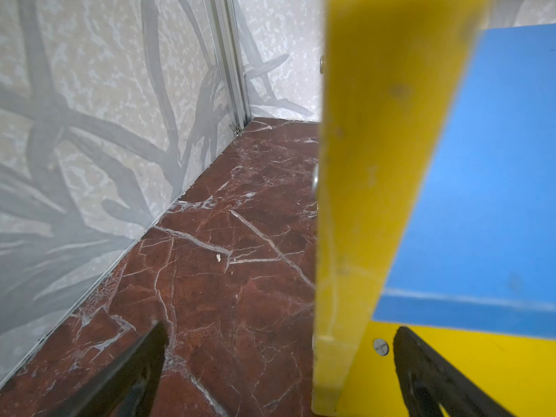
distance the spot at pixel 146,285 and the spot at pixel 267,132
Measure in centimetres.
28.6 centimetres
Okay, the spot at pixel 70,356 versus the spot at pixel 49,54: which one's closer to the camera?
The spot at pixel 70,356
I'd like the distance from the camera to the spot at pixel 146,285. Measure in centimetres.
22.3 centimetres
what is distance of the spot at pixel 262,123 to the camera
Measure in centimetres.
43.1 centimetres
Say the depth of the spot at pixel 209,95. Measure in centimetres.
41.4 centimetres
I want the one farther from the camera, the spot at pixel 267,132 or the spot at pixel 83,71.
The spot at pixel 267,132
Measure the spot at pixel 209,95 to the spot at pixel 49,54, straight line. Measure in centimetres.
22.5 centimetres
